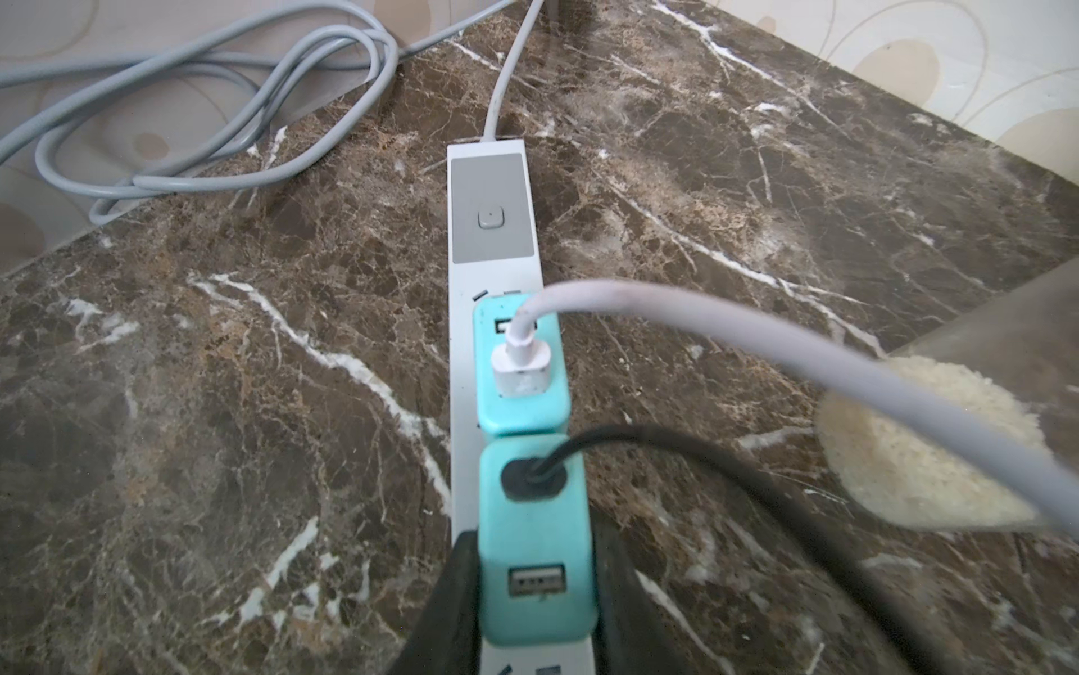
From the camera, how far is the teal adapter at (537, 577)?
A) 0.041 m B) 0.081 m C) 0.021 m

B) 0.081 m

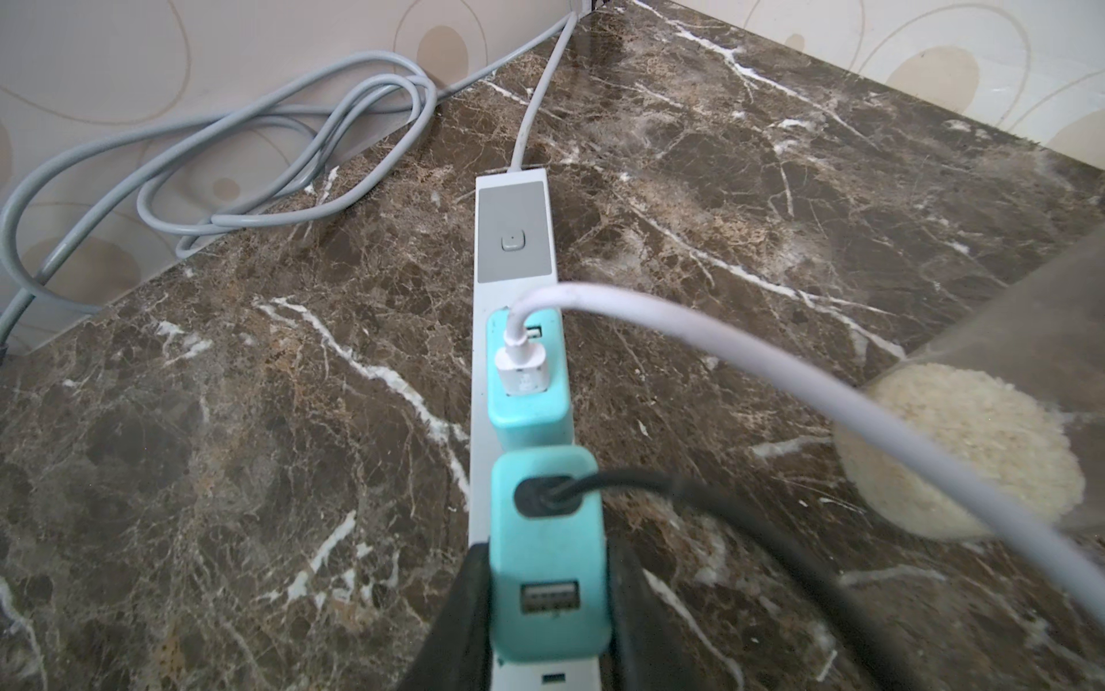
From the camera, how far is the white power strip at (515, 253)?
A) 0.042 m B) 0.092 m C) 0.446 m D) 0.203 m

D) 0.203 m

